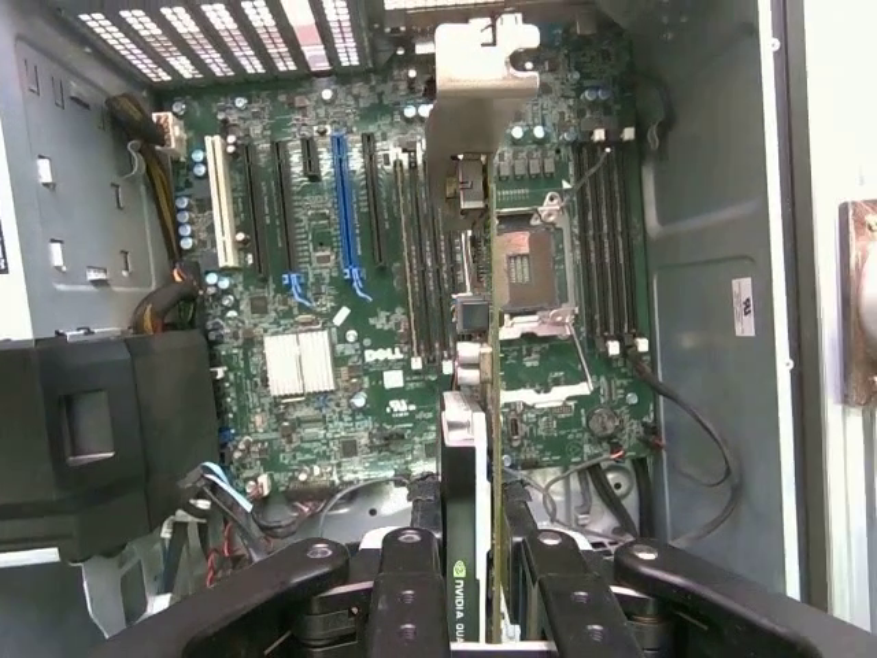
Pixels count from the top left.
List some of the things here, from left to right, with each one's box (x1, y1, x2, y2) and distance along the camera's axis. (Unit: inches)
metal computer case: [0, 0, 802, 594]; 11.6 in
black cable: [104, 93, 180, 260]; 11.6 in
black cable: [132, 280, 199, 333]; 11.9 in
black cable: [159, 522, 188, 594]; 12.8 in
green motherboard: [166, 27, 654, 488]; 14.6 in
black cable: [180, 500, 210, 521]; 12.5 in
black cable: [251, 499, 310, 540]; 14.9 in
silver heatsink: [264, 330, 336, 396]; 14.4 in
black cable: [576, 470, 593, 515]; 15.9 in
black cable: [588, 465, 639, 537]; 15.8 in
black cable: [628, 354, 741, 547]; 11.5 in
black cable: [632, 458, 655, 539]; 15.8 in
black cable: [633, 71, 677, 151]; 13.8 in

